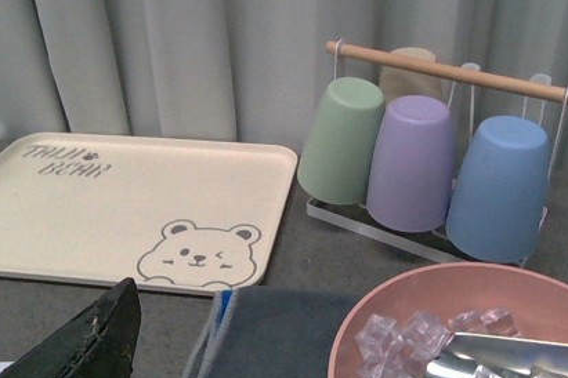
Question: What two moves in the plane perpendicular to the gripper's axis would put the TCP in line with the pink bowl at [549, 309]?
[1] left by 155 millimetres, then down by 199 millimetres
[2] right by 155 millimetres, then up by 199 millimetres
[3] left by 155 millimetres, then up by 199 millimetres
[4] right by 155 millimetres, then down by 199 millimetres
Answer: 4

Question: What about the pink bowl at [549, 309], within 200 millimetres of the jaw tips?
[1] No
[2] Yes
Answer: 1

